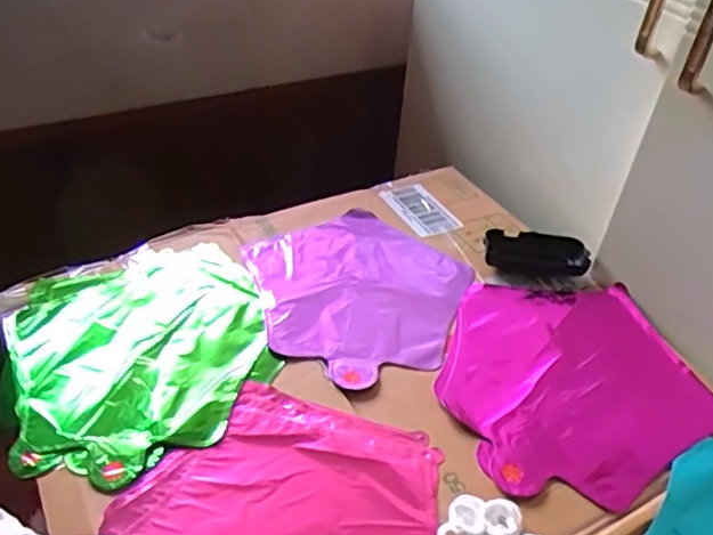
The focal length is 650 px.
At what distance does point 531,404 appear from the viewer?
1.919 ft

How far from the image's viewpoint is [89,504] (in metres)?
0.486

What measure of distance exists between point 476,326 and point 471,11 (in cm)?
75.6

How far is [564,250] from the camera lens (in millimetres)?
761

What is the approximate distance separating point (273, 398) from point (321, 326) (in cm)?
10.0

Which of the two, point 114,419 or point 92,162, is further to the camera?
point 92,162

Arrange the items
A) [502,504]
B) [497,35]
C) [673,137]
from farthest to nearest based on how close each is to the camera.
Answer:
1. [497,35]
2. [673,137]
3. [502,504]

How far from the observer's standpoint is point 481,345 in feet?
2.093

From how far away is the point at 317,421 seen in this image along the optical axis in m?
0.549

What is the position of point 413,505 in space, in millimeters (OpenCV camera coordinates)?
(43, 182, 496)

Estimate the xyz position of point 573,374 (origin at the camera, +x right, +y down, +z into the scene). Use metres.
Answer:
(0.204, 0.101, 0.622)

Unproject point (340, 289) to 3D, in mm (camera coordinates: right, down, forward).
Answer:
(-17, 23, 691)

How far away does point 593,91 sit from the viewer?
1.336 meters

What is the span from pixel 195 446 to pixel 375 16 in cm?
116.5

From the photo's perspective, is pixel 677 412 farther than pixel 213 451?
Yes

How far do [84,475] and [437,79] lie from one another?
972 mm

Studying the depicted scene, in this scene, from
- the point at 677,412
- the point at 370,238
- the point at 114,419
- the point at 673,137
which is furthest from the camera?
the point at 370,238

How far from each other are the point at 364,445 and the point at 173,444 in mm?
156

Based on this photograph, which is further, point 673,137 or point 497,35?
point 497,35

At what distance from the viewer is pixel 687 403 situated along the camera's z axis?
60.8 centimetres

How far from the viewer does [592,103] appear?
1351 millimetres

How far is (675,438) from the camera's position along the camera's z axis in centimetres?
57.1

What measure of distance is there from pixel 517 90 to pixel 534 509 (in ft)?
3.243
